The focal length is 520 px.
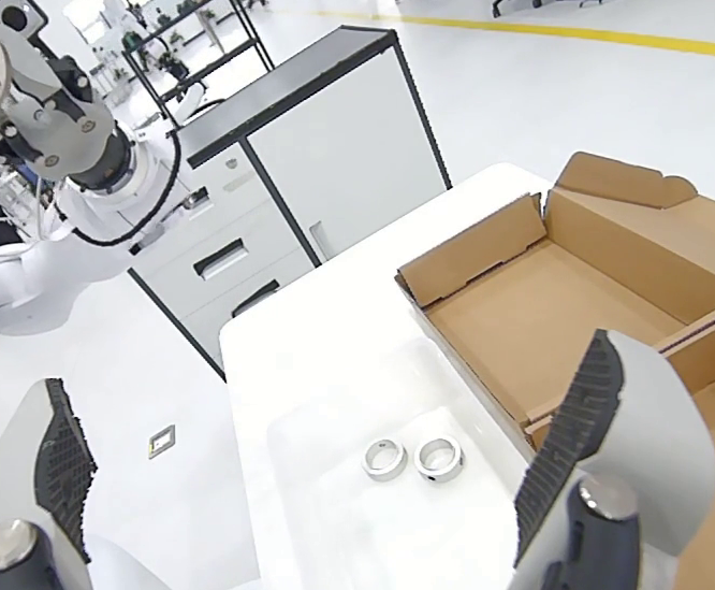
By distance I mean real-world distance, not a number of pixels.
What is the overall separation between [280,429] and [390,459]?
0.169 m

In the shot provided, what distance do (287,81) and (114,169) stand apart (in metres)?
0.772

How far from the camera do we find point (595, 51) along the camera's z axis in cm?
277.5

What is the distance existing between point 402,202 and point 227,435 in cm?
96.7

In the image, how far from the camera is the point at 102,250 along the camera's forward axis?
20.15 inches

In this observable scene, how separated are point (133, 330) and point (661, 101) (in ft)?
8.509

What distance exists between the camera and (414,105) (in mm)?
1129

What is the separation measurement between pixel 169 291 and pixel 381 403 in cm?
68.7

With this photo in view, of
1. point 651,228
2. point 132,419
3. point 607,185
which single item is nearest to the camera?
point 651,228

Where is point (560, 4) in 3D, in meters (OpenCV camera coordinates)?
(1.281, -1.855, 3.507)

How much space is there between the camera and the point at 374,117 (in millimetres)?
1102

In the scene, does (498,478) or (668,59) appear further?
(668,59)

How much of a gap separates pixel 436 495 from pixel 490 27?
13.034 feet

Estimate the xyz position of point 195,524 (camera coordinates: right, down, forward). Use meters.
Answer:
(-0.481, 0.663, 1.404)

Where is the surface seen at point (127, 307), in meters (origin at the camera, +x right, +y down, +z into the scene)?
(-1.304, 0.080, 2.808)

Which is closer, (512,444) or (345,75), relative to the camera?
(512,444)

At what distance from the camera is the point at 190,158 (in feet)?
3.404

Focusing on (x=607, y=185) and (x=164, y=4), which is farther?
(x=164, y=4)

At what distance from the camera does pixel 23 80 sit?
31.6 cm

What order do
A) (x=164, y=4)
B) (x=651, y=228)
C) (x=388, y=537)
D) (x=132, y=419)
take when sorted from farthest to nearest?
(x=164, y=4) > (x=132, y=419) > (x=651, y=228) > (x=388, y=537)

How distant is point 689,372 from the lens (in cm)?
45.2

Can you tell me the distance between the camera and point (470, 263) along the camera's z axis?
0.709 metres

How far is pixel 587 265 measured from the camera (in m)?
0.651
